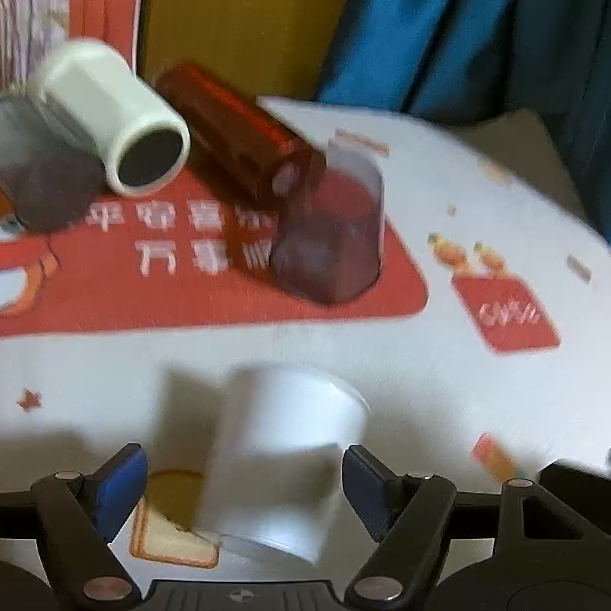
If the camera fired its flash, would the small white cup seen at 289,422 catch more of that light than the brown tumbler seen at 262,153? -> yes
First claim: the brown tumbler is not nearer the camera than the small white cup seen at 289,422. Second claim: the small white cup seen at 289,422 is not nearer the camera than the brown tumbler. Which is accurate, the second claim or the first claim? -> the first claim
